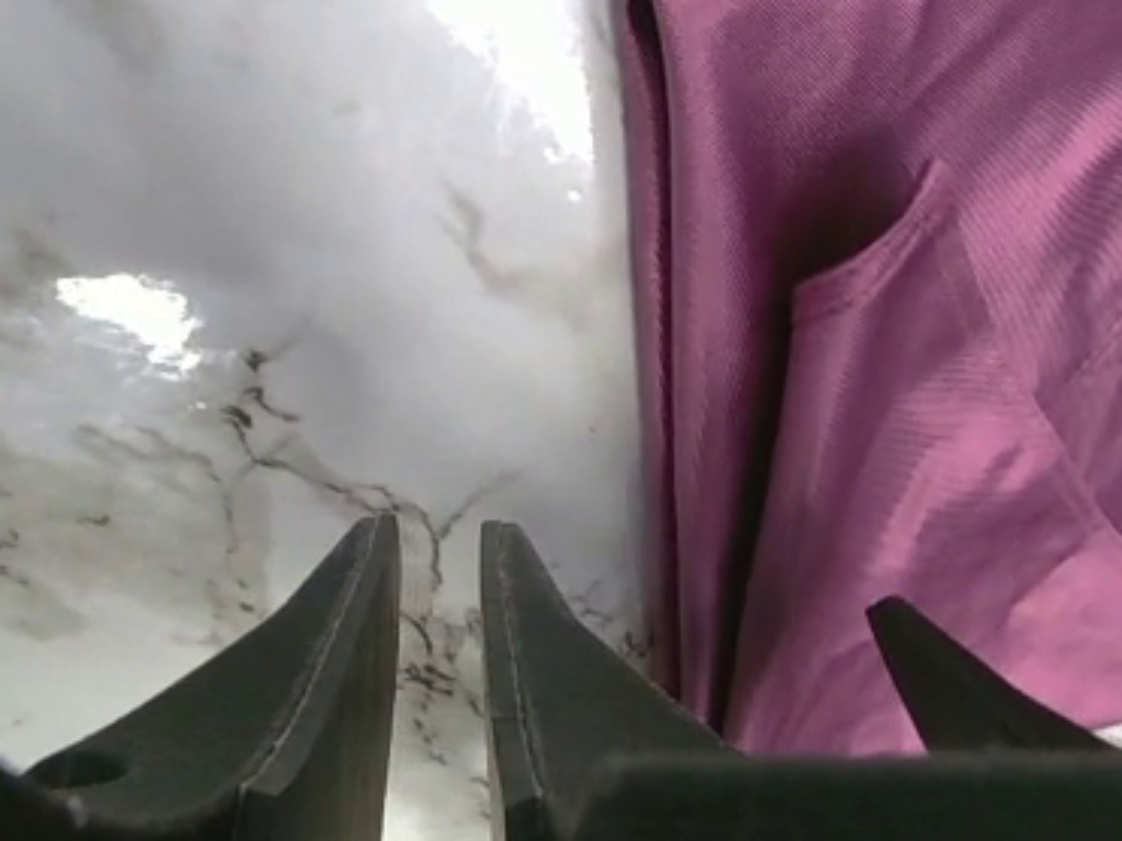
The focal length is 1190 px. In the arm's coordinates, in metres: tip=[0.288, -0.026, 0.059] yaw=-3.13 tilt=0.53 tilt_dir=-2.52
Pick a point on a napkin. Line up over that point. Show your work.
Napkin: pixel (1026, 207)
Spot straight below the gripper: (319, 375)
Error right in the picture ~ 0.144 m
Error up in the picture ~ 0.002 m
Picture right, in the arm's axes = (cos(yaw), sin(yaw)) = (cos(-3.13), sin(-3.13)) = (-1.000, -0.012)
Picture up, in the arm's axes = (-sin(yaw), cos(yaw)) = (0.012, -1.000)
Move = error right * picture right + error up * picture up = 0.144 * (-1.000, -0.012) + 0.002 * (0.012, -1.000) = (-0.144, -0.004) m
New position = tip + move = (0.288, -0.026) + (-0.144, -0.004) = (0.144, -0.030) m
Distance to move = sqrt((-0.144)**2 + (-0.004)**2) = 0.144 m
Lined up already (within 0.02 m)? 0.144 >= 0.02, so no
